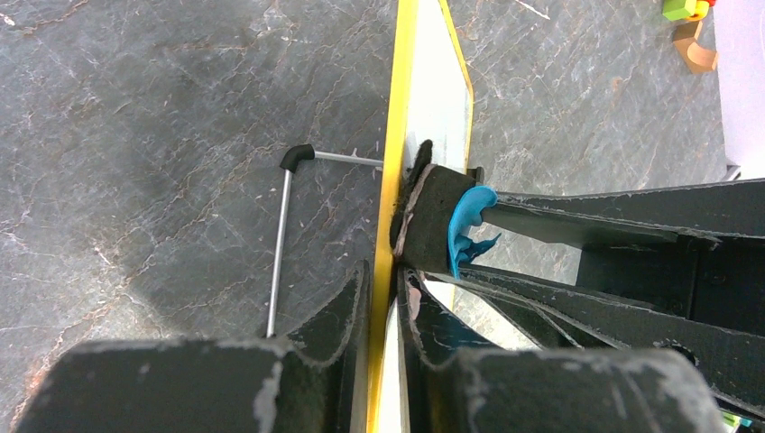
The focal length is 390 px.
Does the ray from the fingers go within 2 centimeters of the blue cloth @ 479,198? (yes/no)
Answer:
No.
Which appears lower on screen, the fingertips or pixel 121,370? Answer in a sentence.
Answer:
In the image, pixel 121,370 appears lower than the fingertips.
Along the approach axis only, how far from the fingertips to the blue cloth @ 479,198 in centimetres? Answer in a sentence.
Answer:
In the pointing direction, the distance still to close between the jaws and the blue cloth @ 479,198 is 0.9 centimeters.
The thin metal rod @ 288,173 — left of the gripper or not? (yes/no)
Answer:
Yes.
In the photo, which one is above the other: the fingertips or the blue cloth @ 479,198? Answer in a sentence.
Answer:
The blue cloth @ 479,198 appears above the fingertips in the photo.
